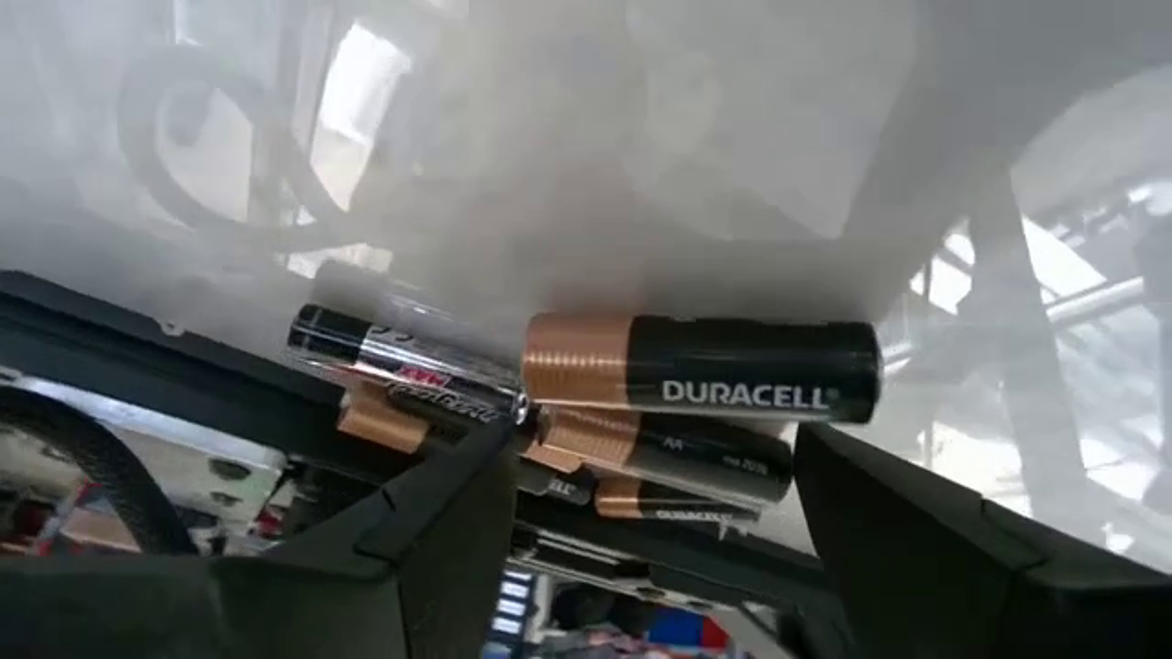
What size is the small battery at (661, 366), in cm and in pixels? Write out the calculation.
Physical size ≈ 5.2 cm
Edge pixels: (522, 363), (881, 373)
Apparent size = √((881 − 522)² + (373 − 363)²) = 359 px
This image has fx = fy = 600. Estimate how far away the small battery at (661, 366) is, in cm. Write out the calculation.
Depth = focal length × physical size / apparent size = 600 × 5.2 / 359 = 8.7 cm
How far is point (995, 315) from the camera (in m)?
0.08
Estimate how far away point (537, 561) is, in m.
0.18
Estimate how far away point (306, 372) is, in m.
0.14
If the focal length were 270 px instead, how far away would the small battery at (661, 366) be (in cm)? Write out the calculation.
Depth = focal length × physical size / apparent size = 270 × 5.2 / 359 = 3.9 cm
